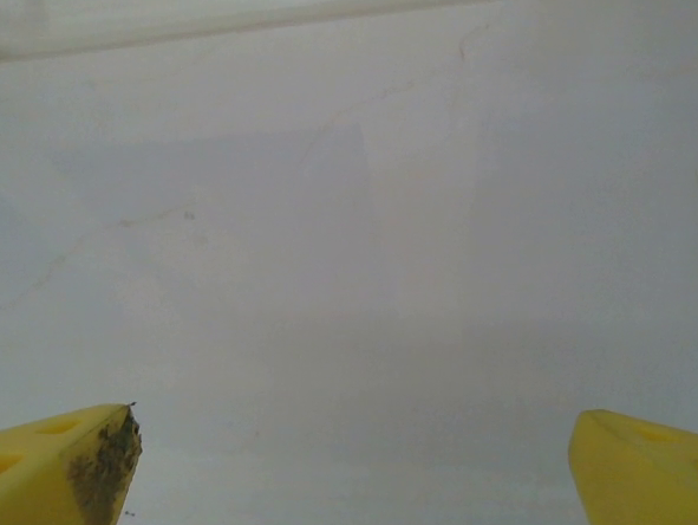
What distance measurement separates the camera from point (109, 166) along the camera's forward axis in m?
0.320

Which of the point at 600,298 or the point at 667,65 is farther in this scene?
the point at 667,65

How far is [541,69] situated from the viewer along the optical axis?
0.305 metres

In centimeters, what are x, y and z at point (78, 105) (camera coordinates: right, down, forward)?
(-22.3, -12.9, 37.8)

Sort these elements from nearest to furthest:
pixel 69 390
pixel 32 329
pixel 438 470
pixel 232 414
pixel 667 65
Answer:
pixel 438 470, pixel 232 414, pixel 69 390, pixel 32 329, pixel 667 65

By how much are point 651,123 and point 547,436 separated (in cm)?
19.4

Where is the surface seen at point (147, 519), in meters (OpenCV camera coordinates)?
(-0.078, 0.099, 0.176)

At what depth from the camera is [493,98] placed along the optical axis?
295mm

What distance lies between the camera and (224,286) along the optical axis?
0.240m

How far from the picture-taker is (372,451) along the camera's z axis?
179 mm

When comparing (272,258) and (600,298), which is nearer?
(600,298)

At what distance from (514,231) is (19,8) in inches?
19.42

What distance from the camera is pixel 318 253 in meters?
0.243

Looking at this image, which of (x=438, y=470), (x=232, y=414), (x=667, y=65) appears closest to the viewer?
(x=438, y=470)

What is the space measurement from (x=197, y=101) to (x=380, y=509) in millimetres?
307

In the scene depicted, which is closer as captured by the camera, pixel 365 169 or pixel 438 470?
pixel 438 470

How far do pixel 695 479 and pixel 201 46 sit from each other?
44.0 cm

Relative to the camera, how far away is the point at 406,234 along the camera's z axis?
241mm

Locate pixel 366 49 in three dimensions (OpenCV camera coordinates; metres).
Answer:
(0.014, -0.163, 0.355)

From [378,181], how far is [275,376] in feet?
0.411

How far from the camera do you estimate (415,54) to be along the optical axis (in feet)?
1.111

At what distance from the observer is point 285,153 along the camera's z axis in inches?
11.67

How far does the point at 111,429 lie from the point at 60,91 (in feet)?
1.362
